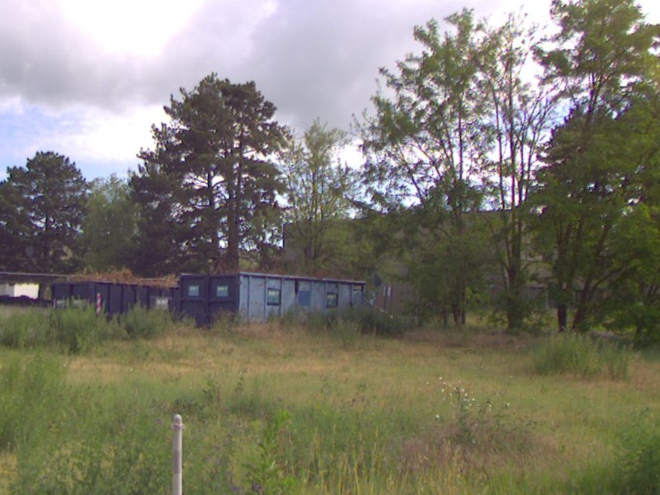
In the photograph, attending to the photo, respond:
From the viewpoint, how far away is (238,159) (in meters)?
72.0

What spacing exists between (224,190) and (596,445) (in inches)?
2220

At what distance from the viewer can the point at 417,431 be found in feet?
27.0

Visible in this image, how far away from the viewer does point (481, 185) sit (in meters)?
29.8

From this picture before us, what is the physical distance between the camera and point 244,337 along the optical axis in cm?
1982

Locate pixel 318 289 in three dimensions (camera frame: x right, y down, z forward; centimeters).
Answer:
(-43, 130, 2648)

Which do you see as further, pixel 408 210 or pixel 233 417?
pixel 408 210

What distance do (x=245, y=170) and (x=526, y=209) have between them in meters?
43.8

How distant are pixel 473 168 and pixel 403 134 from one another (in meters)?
2.63

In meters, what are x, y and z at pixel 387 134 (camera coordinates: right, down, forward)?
(1.67, -3.37, 27.07)

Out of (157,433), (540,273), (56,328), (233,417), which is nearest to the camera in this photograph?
(157,433)

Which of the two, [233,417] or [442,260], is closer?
[233,417]

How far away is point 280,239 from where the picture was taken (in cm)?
6215

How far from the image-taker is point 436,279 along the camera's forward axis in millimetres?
24799

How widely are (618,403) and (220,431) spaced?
6553 mm

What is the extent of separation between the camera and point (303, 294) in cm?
2580

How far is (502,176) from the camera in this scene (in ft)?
87.8

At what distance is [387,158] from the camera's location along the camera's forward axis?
87.8ft

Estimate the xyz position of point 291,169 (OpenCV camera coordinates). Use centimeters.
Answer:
(-303, -562, 6288)

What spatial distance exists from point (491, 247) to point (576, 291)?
278 centimetres

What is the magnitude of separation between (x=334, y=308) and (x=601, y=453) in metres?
17.2

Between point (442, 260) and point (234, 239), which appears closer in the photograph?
point (442, 260)

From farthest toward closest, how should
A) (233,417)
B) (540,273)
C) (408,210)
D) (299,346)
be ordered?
(540,273) > (408,210) > (299,346) > (233,417)
